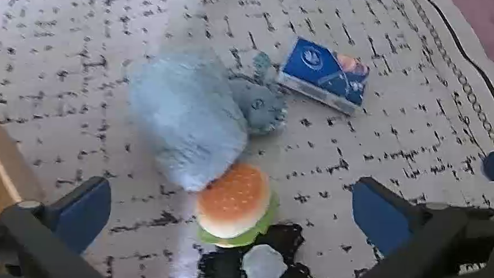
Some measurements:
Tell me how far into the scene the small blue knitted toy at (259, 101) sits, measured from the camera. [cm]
32.3 centimetres or so.
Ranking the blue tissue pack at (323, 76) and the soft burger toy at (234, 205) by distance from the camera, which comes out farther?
It's the blue tissue pack.
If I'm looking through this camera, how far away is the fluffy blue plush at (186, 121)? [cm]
25.2 centimetres.
